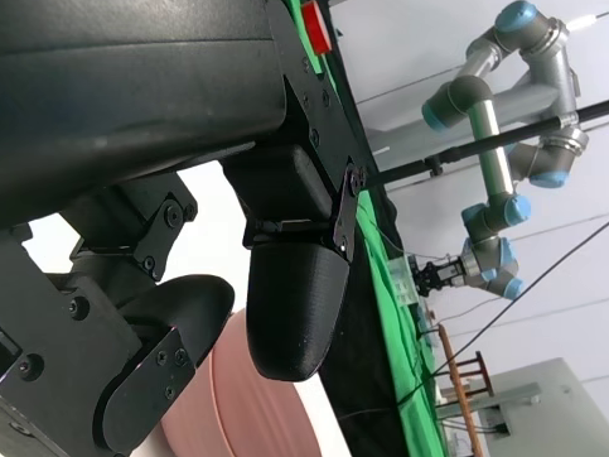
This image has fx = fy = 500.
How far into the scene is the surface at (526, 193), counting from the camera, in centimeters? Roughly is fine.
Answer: Estimated at 209 centimeters.
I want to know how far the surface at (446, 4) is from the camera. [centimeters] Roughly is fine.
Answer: That's 187 centimeters.
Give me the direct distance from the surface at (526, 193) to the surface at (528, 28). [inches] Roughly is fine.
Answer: About 27 inches.
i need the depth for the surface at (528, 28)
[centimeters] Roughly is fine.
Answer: 166 centimeters or so.
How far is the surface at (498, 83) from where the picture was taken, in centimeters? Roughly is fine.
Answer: About 188 centimeters.
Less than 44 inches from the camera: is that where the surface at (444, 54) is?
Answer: no
